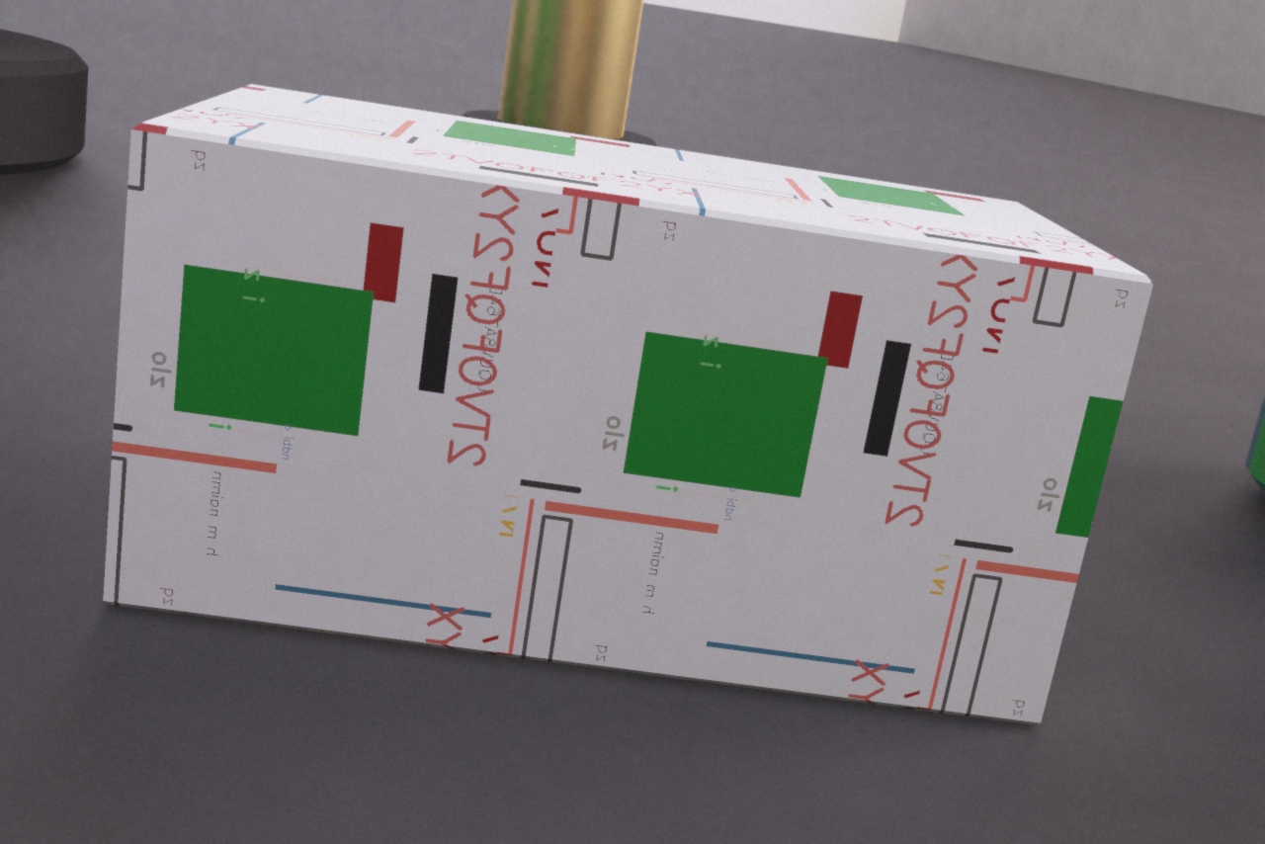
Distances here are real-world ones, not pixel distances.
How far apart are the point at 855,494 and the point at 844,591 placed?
1.4 centimetres

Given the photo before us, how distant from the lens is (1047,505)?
7.85 inches

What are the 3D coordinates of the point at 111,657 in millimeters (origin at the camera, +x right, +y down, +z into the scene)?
(-64, 29, 188)

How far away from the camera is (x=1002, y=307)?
19.2 cm

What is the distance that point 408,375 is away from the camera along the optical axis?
0.19 meters

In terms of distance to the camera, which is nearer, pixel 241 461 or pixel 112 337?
pixel 241 461

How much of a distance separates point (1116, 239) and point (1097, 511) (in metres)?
0.48

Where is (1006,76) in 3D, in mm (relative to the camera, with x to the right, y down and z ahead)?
(765, -706, 3105)

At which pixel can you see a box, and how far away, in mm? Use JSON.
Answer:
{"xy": [607, 403], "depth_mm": 194}

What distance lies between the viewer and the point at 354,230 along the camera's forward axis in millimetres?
187

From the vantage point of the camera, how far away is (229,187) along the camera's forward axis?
0.607 ft

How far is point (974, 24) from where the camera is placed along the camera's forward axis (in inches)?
175.03

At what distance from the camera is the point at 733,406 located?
19.5 centimetres

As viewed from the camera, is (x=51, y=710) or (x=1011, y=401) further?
(x=1011, y=401)

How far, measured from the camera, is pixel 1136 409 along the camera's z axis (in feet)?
1.32

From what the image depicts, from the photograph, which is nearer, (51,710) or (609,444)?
(51,710)

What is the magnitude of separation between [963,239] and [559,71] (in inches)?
12.63

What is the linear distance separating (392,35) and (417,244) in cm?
126.3
